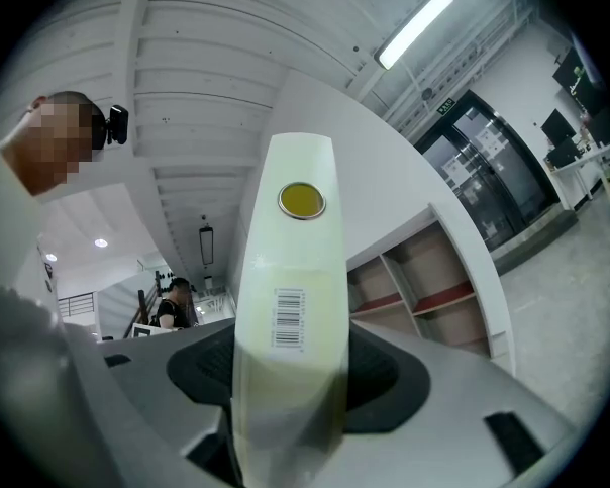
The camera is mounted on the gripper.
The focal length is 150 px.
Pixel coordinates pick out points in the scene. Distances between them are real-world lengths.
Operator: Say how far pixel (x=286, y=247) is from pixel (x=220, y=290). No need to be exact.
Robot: Around 6451 mm
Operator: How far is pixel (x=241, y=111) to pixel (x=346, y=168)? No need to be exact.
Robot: Around 1220 mm
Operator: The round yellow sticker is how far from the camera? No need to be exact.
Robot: Around 100 mm
